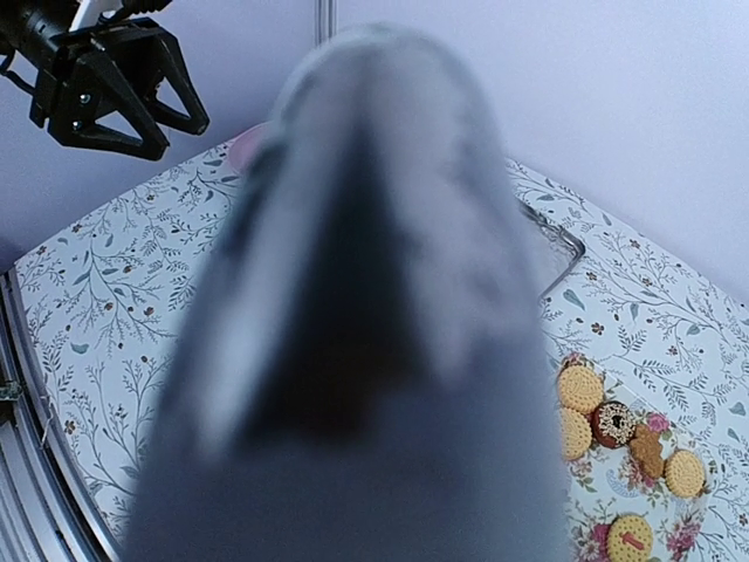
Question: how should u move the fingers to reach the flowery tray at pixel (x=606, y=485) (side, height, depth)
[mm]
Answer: right 197 / down 188 / forward 107

